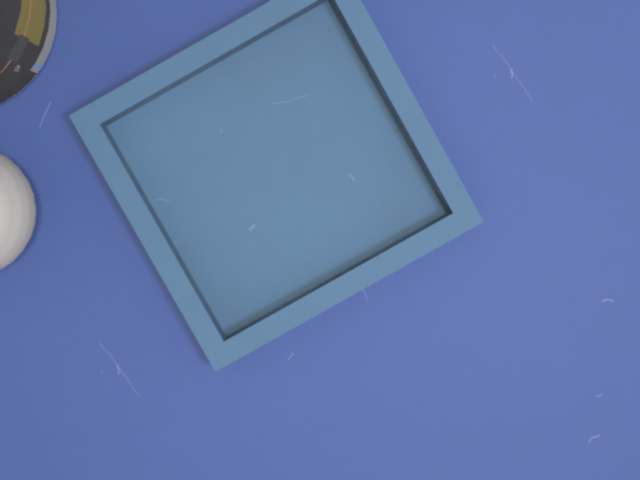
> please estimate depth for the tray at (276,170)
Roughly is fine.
The depth is 33 cm.
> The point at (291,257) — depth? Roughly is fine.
That's 33 cm.
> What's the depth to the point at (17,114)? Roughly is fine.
Roughly 33 cm from the viewpoint.
